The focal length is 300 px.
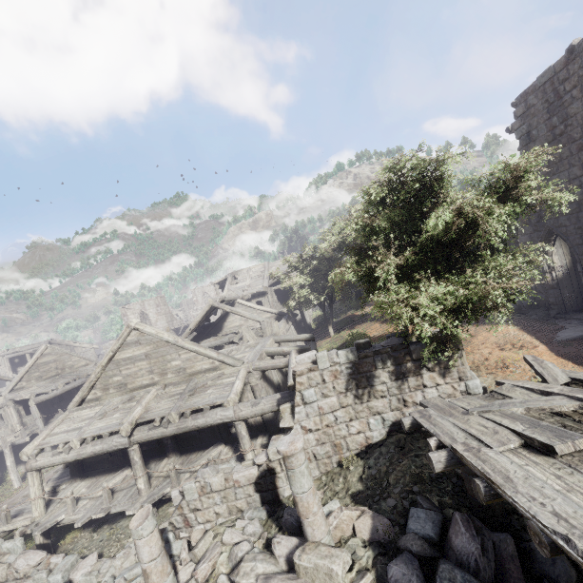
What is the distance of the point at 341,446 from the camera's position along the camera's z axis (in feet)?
28.7

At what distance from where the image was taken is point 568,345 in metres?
10.7

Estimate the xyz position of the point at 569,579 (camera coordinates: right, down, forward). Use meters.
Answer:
(4.40, 4.57, 4.77)

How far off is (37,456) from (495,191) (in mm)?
18012

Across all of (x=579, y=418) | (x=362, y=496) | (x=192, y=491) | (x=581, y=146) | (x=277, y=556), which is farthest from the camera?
(x=581, y=146)

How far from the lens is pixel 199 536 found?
875 centimetres

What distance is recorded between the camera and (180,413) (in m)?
11.5

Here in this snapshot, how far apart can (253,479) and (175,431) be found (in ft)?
13.4

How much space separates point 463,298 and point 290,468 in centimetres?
559

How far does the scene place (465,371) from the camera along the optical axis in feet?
27.6

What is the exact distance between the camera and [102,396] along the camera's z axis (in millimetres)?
14409

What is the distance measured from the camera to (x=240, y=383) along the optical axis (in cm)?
1215

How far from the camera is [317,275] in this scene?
23475mm

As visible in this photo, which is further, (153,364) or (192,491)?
(153,364)

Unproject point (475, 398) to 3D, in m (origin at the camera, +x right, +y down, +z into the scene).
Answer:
(4.03, 2.36, 6.62)

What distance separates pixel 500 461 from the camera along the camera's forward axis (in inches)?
160

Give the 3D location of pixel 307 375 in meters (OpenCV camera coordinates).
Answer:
(0.48, 2.42, 8.77)

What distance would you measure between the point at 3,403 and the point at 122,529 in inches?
770

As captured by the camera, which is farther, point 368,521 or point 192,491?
point 192,491

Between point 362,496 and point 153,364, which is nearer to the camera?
point 362,496

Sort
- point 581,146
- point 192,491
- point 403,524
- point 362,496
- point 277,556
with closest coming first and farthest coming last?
1. point 403,524
2. point 277,556
3. point 362,496
4. point 192,491
5. point 581,146

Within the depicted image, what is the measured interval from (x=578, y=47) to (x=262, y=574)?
17299 millimetres

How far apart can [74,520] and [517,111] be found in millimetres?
24096
